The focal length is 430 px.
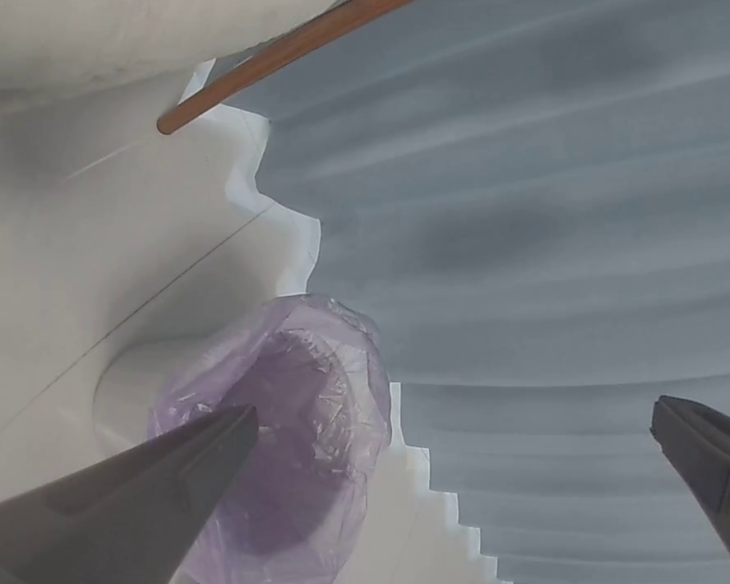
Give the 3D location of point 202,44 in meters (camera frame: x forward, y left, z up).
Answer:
(0.141, 0.065, 0.089)

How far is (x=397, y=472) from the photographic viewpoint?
96.5 centimetres

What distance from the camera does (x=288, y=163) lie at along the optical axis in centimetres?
62.8

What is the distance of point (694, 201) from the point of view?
1.342ft

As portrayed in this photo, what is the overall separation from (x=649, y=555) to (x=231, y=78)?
1327 millimetres

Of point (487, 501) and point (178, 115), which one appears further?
point (487, 501)

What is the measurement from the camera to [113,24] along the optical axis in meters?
0.102

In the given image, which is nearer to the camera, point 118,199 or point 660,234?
point 660,234

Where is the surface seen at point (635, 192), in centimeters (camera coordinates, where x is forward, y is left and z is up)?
(45.2, -33.6, 11.5)

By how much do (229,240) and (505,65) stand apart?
47.3 cm

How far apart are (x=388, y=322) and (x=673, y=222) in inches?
20.43

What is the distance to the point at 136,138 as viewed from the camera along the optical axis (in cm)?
52.8

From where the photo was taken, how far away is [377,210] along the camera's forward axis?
689 mm

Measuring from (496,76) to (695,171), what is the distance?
280 mm

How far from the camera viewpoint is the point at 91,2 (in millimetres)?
94

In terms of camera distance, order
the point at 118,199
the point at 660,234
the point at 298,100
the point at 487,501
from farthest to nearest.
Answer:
1. the point at 487,501
2. the point at 298,100
3. the point at 118,199
4. the point at 660,234

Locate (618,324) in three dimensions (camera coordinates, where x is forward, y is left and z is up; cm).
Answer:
(56.4, -36.7, -6.1)

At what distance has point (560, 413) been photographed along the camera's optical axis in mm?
720

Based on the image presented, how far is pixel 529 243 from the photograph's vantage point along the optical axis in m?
0.528

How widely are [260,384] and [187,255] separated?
23.8cm

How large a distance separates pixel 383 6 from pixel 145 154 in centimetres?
39.6

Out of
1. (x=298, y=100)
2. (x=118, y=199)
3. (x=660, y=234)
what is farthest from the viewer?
(x=298, y=100)

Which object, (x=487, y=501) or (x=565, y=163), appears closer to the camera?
(x=565, y=163)
